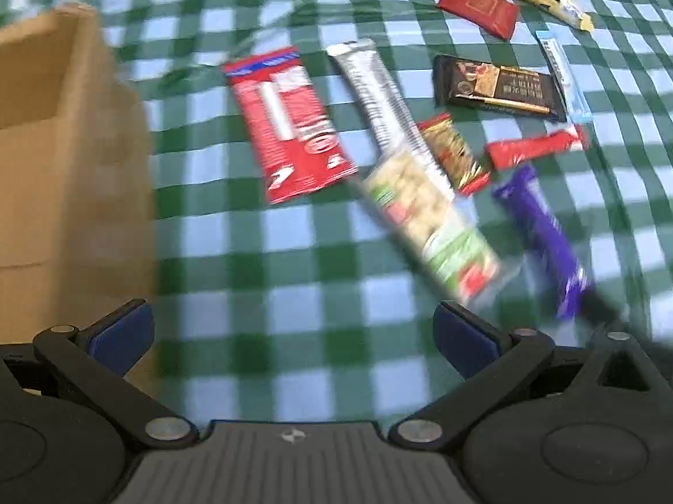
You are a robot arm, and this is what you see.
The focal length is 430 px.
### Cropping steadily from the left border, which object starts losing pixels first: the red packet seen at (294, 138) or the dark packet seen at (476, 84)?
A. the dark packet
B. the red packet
B.

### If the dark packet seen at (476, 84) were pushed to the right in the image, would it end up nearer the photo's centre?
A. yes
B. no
B.

